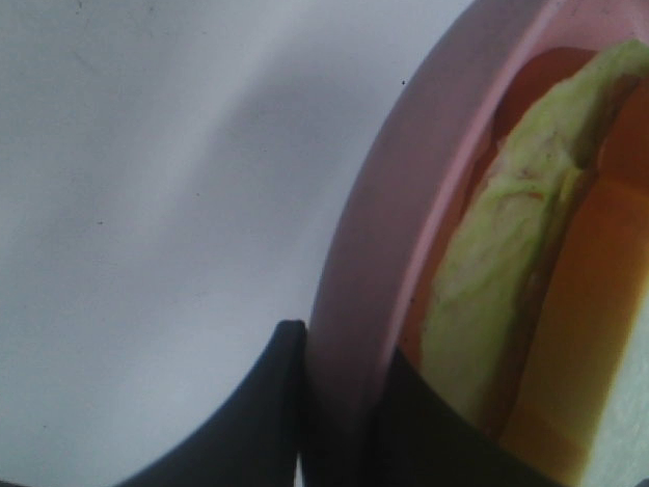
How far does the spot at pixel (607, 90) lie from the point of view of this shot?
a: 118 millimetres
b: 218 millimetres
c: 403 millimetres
a
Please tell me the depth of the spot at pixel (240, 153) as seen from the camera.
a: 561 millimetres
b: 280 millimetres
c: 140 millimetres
b
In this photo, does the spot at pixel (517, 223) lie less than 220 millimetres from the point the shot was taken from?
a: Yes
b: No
a
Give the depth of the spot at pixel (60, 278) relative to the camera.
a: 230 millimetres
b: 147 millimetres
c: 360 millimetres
a
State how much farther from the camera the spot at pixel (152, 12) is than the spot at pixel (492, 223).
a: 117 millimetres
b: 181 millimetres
a
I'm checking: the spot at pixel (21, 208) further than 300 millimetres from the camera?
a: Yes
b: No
b
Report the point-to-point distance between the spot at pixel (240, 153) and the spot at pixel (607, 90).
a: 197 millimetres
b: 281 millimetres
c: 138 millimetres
a
